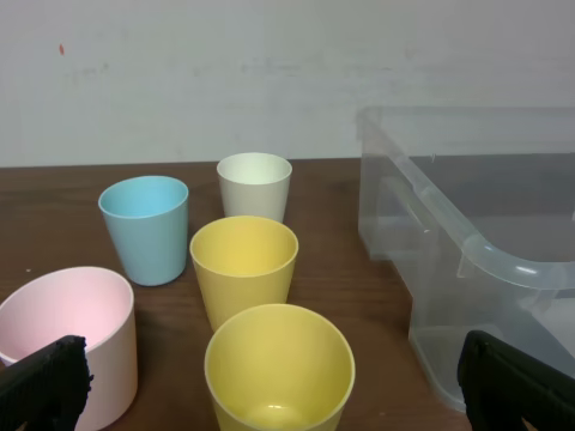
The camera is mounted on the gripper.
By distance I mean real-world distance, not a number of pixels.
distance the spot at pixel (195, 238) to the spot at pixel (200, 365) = 9.4 centimetres
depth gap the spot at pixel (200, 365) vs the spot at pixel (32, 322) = 5.1 centimetres
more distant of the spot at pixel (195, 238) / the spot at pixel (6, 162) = The spot at pixel (6, 162)
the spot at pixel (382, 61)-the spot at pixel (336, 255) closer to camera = The spot at pixel (336, 255)
